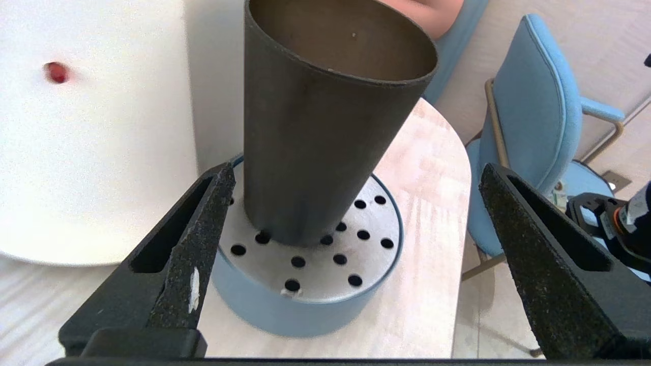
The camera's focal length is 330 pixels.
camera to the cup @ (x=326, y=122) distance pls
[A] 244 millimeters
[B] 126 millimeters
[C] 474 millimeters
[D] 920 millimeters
B
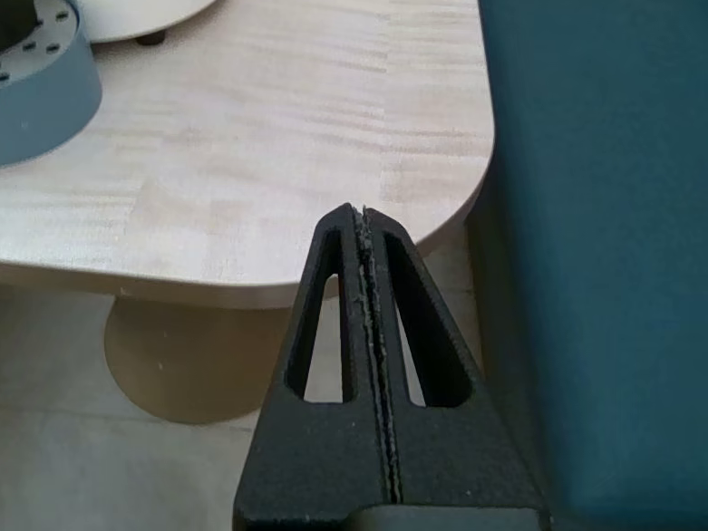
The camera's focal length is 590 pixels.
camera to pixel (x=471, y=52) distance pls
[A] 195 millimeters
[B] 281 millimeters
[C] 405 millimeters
C
